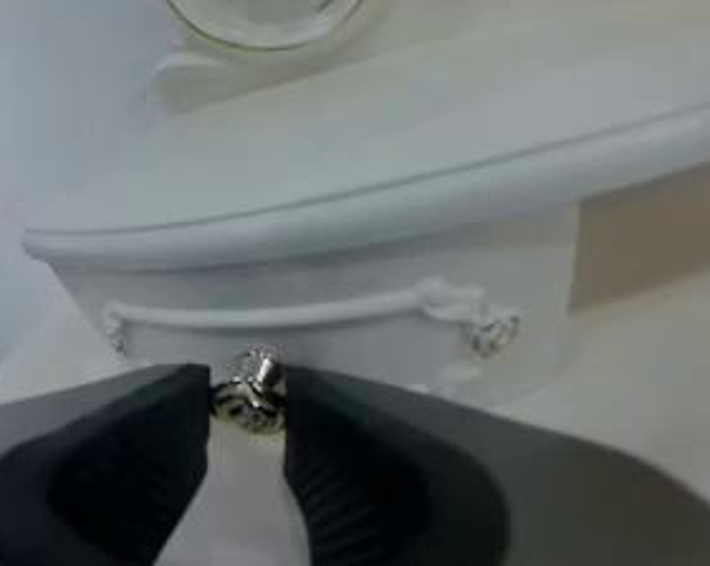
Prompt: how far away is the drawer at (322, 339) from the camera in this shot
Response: Depth: 11.6 cm.

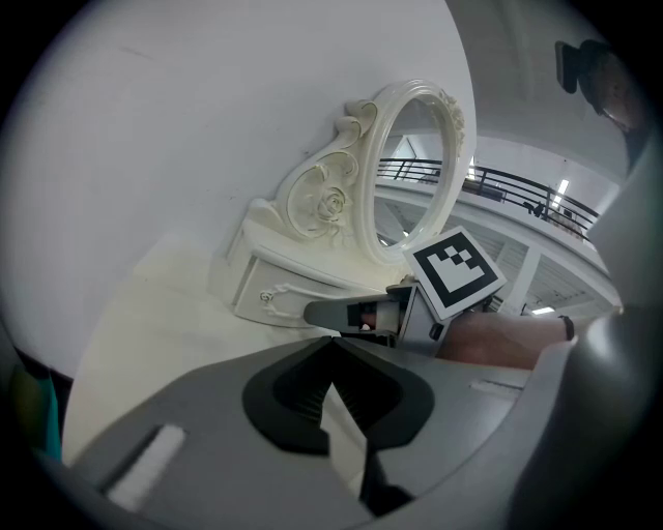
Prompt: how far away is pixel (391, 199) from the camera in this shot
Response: Depth: 345.0 cm.

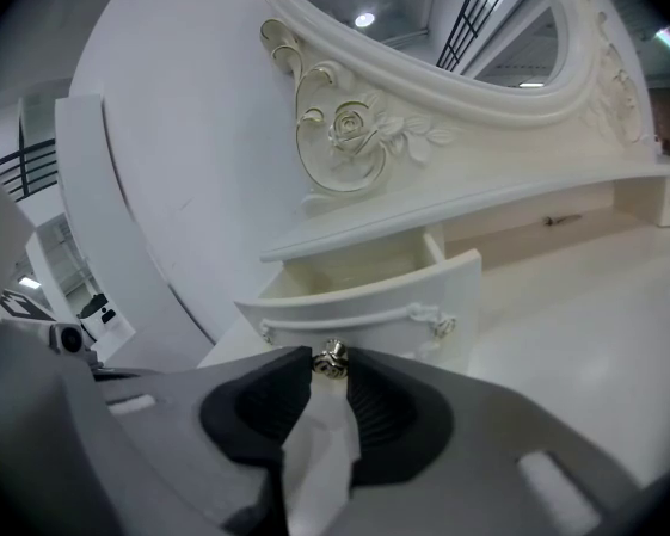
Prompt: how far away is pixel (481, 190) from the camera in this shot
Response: Depth: 10.3 cm.

